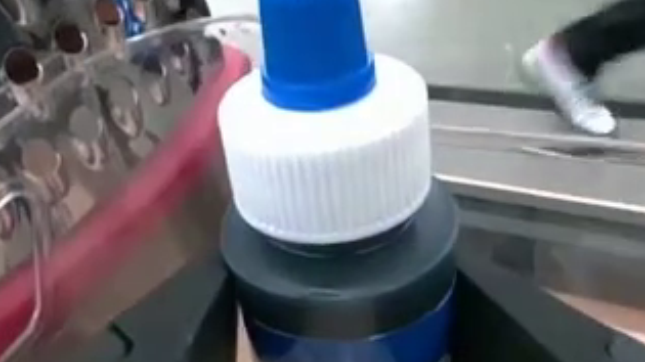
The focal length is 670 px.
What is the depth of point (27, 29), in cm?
12.9
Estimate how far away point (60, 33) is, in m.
0.136
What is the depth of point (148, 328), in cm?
7.6
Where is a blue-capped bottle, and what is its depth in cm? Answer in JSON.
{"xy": [342, 219], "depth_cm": 7.9}
